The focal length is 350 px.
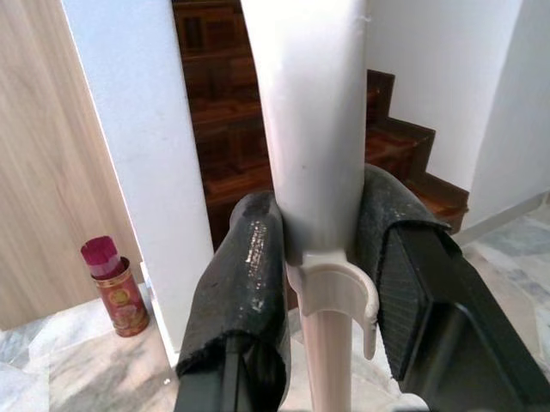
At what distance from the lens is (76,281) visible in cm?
111.7

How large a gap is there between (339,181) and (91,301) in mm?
1322

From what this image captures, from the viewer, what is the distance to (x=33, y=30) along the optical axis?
0.799 metres

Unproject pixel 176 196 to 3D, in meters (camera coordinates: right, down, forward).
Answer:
(-0.186, -0.008, 0.644)

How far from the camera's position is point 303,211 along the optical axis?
77 mm

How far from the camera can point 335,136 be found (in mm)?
69

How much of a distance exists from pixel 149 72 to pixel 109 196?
622mm

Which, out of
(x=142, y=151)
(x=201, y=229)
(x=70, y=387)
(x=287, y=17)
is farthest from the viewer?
(x=70, y=387)

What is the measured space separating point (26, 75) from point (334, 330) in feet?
3.304

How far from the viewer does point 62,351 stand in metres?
1.016

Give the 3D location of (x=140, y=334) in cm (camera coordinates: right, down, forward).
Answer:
(-41.3, 40.3, 105.0)

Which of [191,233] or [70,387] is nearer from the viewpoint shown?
[191,233]

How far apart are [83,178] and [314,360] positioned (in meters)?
1.039

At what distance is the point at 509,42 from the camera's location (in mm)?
942

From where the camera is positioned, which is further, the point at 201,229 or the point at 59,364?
the point at 59,364

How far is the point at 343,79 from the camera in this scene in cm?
6.5

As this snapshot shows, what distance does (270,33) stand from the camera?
6.4 cm
